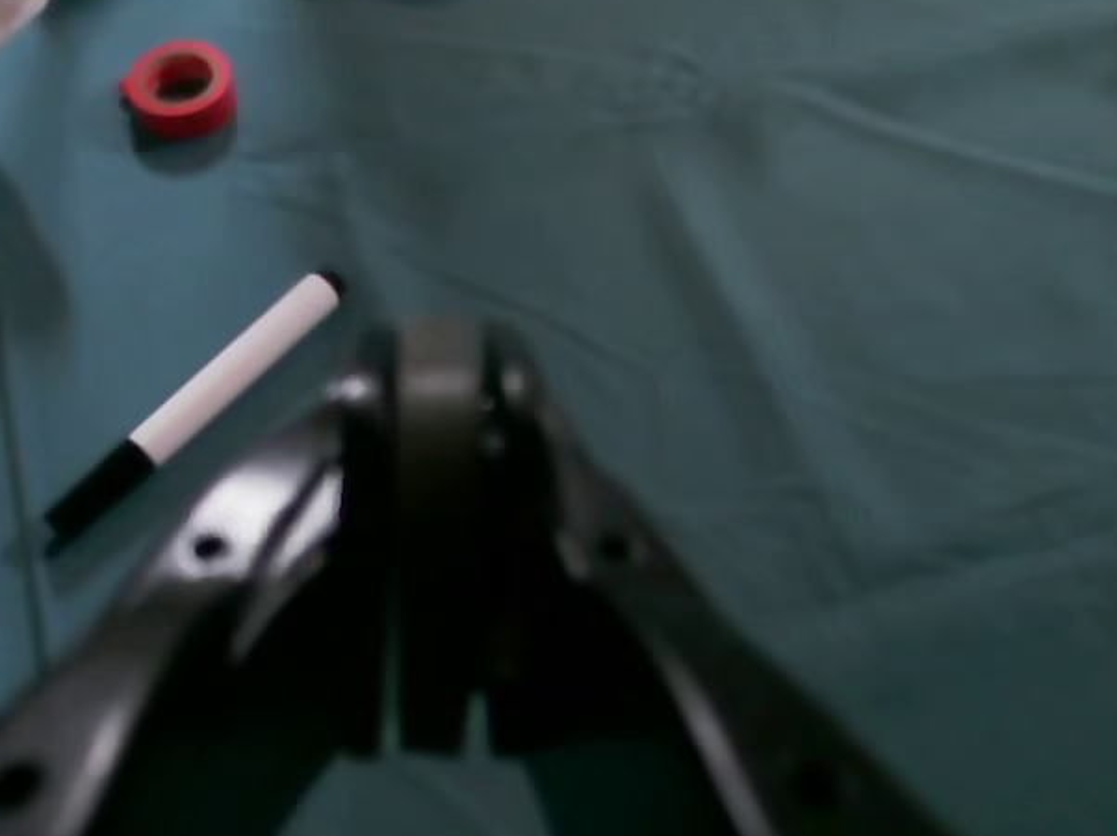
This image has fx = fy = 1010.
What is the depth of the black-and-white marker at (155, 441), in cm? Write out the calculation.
Real size ≈ 14.3 cm
Edge pixels: (54, 534), (333, 279)
Apparent size = √((333 - 54)² + (534 - 279)²) = 378 px
Depth = focal length × real size / apparent size = 1010 × 14.3 / 378 = 38.2 cm
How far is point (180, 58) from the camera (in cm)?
45.6
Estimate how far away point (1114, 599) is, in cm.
33.6
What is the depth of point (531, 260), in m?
0.412
